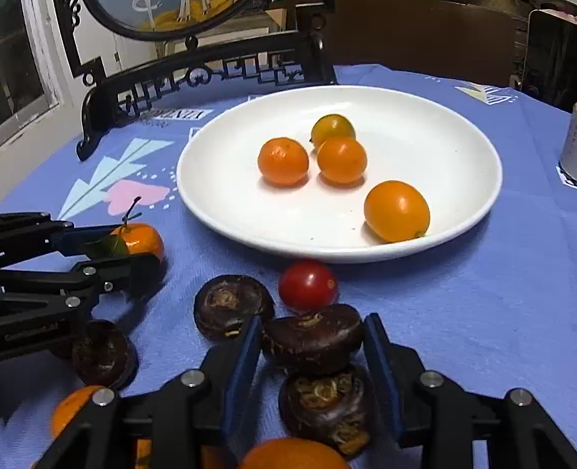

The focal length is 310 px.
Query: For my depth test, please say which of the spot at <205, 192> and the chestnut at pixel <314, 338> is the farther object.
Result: spot at <205, 192>
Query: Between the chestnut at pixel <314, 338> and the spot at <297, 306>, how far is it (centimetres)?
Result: 4.0
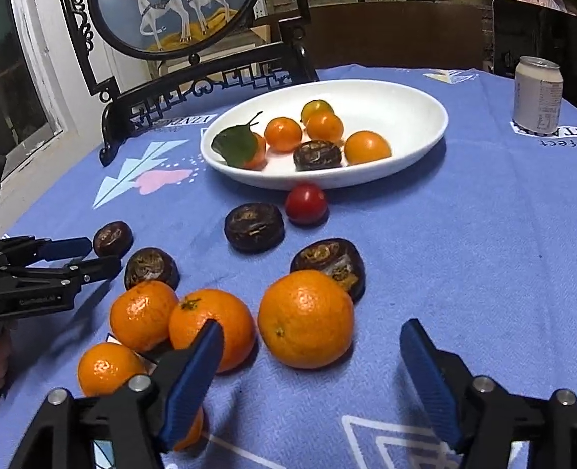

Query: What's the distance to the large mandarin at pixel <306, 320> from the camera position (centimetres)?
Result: 12.6
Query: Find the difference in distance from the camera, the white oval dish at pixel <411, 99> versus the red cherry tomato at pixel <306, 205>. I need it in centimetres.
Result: 10.5
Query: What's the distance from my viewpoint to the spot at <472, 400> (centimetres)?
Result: 6.1
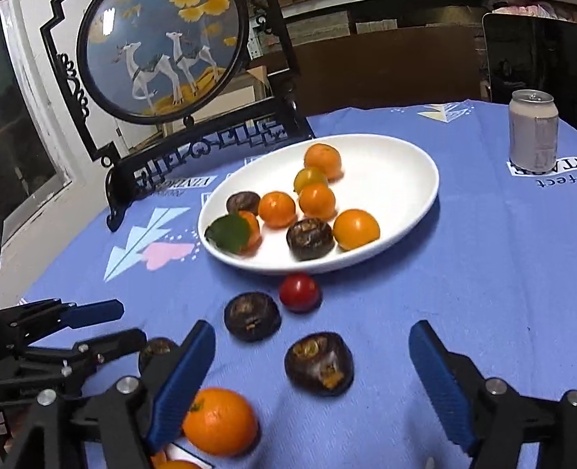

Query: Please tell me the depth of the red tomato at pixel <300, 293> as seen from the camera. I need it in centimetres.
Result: 21.8
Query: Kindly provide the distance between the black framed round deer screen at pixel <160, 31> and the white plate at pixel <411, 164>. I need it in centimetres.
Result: 43.4
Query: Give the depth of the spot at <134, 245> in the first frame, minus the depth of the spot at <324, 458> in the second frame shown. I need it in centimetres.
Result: 6.1
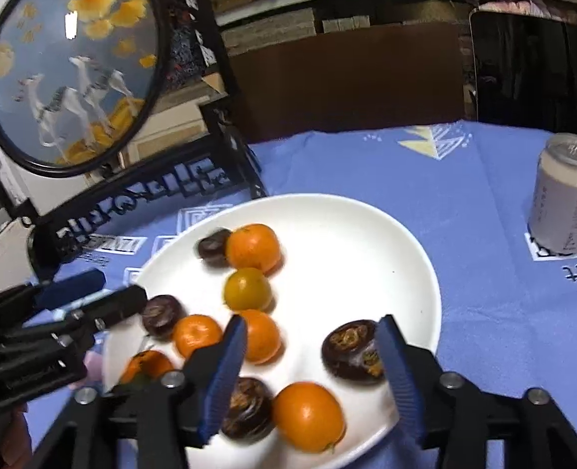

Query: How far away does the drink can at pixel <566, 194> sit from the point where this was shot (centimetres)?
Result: 15.5
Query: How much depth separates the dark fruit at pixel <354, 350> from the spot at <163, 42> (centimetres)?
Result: 12.3
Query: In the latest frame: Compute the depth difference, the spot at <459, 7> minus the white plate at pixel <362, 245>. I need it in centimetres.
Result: 42.3
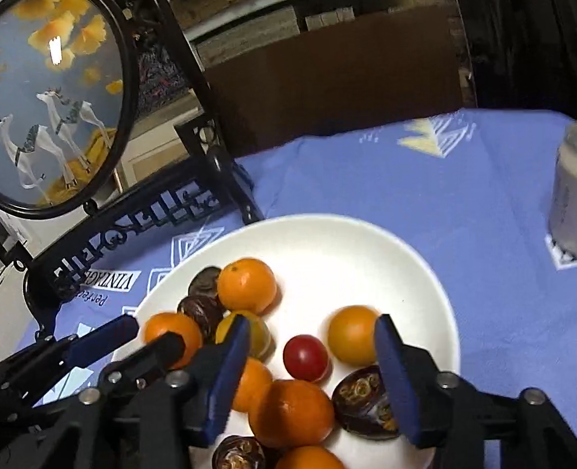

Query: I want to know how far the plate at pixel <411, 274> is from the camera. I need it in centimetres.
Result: 18.4
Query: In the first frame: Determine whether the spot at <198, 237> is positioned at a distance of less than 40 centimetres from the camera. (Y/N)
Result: Y
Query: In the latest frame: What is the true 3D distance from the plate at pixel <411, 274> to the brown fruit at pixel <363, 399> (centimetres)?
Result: 8.6
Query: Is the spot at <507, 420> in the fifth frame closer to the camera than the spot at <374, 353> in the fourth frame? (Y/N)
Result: Y
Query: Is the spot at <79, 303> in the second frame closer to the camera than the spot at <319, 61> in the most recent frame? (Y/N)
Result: Y
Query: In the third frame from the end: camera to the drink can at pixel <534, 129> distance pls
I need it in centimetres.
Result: 24.0
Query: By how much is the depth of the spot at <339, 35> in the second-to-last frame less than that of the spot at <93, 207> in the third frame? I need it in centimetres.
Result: 42.9
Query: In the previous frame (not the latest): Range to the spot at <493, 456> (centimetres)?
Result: 10.7
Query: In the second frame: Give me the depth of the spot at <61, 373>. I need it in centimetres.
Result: 16.2
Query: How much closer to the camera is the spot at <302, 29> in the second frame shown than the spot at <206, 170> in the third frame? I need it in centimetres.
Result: 11.5
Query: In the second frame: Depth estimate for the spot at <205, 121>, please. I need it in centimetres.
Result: 46.6
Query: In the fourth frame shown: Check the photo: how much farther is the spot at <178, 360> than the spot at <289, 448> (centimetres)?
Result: 7.5
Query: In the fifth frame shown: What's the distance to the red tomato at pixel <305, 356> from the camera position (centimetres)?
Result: 16.7
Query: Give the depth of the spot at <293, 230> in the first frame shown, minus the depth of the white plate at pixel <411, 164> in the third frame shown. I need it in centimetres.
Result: -11.7
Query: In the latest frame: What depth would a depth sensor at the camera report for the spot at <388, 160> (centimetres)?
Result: 34.4
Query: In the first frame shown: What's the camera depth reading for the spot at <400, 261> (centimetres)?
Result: 17.7
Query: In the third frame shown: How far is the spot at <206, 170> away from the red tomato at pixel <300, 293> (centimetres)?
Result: 39.9
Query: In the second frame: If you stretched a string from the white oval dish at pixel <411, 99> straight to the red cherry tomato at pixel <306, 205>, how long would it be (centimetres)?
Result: 21.7
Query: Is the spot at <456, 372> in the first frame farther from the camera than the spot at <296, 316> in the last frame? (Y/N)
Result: N
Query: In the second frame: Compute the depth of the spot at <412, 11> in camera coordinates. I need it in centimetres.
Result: 80.1
